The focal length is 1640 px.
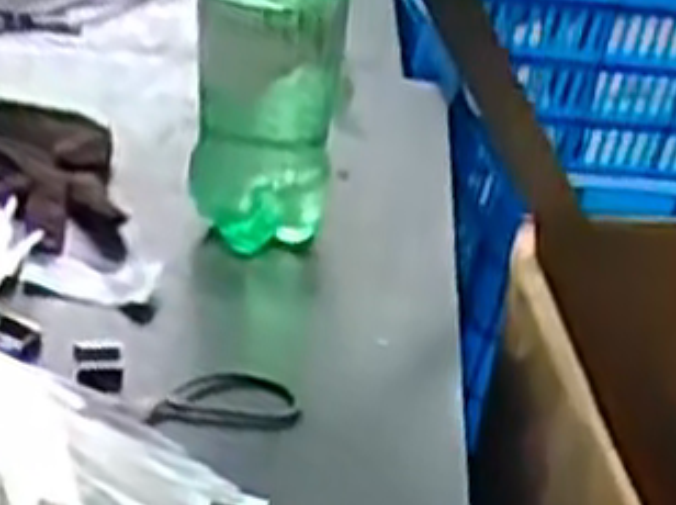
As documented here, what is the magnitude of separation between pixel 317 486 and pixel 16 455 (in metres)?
0.204

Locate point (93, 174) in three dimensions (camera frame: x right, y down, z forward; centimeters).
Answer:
(-20.1, -6.4, 134.2)

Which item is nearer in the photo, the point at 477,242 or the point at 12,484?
the point at 12,484

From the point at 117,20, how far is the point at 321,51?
52.6cm

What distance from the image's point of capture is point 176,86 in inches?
61.56

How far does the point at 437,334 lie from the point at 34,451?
0.368m

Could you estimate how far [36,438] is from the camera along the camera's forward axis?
39.92 inches

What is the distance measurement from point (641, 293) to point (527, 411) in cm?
27.3

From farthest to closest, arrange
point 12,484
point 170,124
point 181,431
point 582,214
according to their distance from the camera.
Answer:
point 170,124, point 582,214, point 181,431, point 12,484

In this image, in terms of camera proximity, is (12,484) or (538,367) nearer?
(12,484)

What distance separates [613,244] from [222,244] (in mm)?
347

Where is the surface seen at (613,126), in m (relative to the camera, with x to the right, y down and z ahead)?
(0.348, -0.159, 2.085)

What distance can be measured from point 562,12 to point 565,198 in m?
0.709

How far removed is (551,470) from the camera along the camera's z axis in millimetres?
1229

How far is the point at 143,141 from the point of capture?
4.889 feet

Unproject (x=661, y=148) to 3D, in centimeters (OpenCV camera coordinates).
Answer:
(41.0, -13.2, 209.0)

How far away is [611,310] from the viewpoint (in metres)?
1.525

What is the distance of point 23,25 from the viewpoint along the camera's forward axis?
1.649 meters

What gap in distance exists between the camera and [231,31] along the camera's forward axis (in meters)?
1.234

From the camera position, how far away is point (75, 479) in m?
0.996

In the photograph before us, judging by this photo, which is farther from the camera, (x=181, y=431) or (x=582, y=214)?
(x=582, y=214)

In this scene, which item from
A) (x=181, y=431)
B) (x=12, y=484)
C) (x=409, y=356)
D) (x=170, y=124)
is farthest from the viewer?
(x=170, y=124)

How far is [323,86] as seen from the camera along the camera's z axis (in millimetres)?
1244
